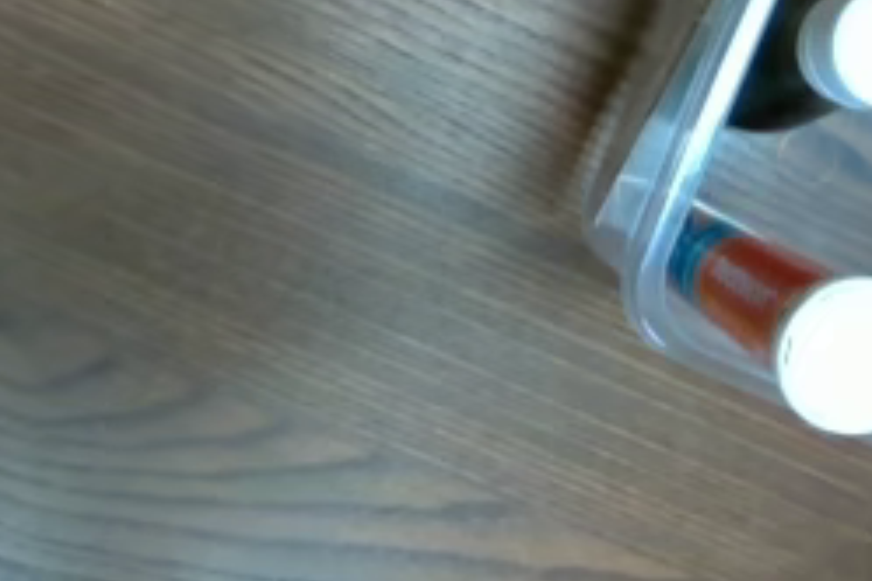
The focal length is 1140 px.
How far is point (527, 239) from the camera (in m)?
0.377
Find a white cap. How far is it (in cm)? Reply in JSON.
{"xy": [856, 344], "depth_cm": 23.9}
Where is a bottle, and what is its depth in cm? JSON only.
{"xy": [863, 36], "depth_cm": 25.8}
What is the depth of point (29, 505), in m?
0.375
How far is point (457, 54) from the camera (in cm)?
37.1
